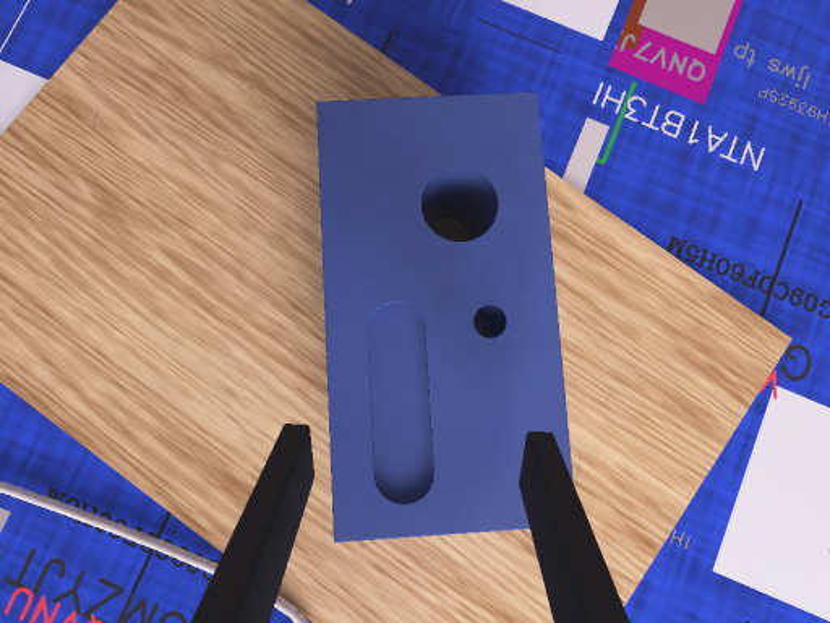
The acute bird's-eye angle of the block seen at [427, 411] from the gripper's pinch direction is 85°.
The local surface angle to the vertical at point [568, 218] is 90°.
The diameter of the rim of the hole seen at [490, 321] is 0.5 inches.
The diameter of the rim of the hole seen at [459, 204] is 1.2 inches.
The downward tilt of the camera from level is 84°.
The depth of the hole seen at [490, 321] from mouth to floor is 0.9 inches.
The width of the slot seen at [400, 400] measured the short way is 0.9 inches.
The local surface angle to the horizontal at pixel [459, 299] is 0°.
